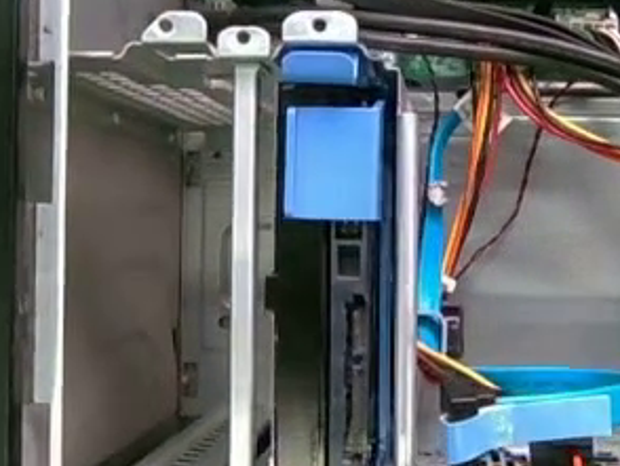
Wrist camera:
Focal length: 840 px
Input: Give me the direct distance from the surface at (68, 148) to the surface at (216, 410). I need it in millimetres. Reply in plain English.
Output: distance from the surface at (68, 148) to the surface at (216, 410) is roughly 133 mm
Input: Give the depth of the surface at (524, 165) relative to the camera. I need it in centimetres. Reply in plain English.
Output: From where the picture was taken, the surface at (524, 165) is about 34 cm away.
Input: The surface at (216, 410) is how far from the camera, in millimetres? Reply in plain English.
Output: The depth of the surface at (216, 410) is 338 mm.
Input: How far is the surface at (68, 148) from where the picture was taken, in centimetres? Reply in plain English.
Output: Relative to the camera, the surface at (68, 148) sits at a depth of 25 cm.
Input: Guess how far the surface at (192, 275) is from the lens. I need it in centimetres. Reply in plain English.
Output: The distance between the lens and the surface at (192, 275) is 36 cm.
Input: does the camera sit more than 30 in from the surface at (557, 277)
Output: No.
